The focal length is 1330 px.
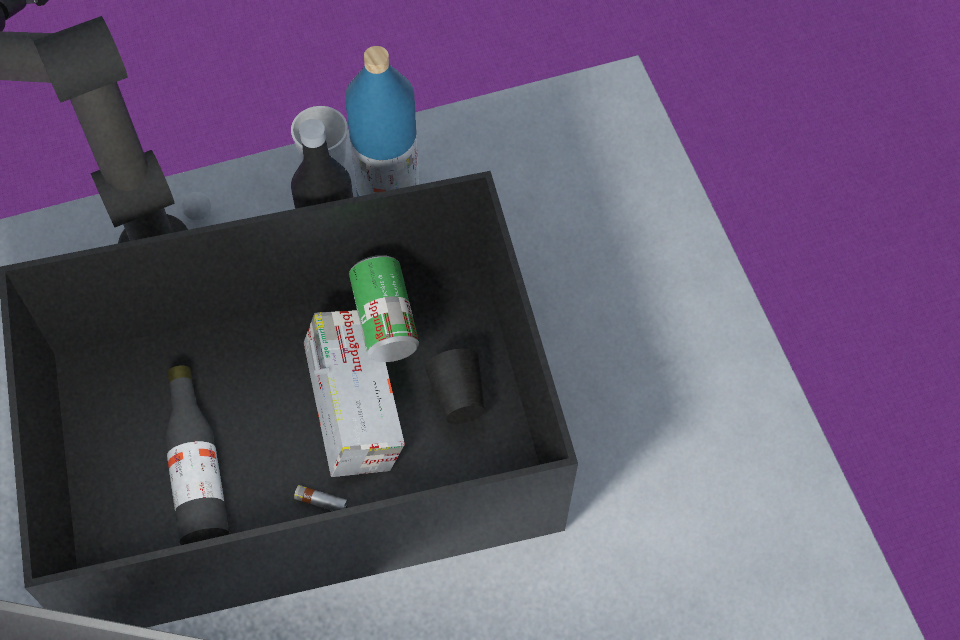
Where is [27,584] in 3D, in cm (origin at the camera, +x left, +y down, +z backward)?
(47.3, 27.6, -139.1)

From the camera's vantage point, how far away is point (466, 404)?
1.666 m

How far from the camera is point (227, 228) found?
1.603 meters

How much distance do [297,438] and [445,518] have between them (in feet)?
0.936

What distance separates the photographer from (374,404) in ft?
5.393

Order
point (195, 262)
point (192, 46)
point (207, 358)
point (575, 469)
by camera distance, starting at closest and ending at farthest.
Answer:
point (575, 469)
point (195, 262)
point (207, 358)
point (192, 46)

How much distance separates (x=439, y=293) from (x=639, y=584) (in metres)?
0.475

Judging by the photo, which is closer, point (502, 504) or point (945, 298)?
point (502, 504)

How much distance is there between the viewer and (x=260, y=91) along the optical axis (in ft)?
10.007

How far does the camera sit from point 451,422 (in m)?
1.697

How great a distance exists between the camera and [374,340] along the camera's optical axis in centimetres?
163.2

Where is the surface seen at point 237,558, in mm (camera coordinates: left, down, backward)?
(267, 262, -1463)

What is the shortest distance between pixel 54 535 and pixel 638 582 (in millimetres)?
694

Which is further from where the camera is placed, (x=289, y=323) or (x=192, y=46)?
(x=192, y=46)

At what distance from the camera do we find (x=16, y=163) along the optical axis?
9.672ft

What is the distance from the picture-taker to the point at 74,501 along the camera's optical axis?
166.4 cm

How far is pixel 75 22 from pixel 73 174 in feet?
1.433

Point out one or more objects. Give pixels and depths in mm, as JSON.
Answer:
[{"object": "can", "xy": [383, 308], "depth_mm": 1642}]
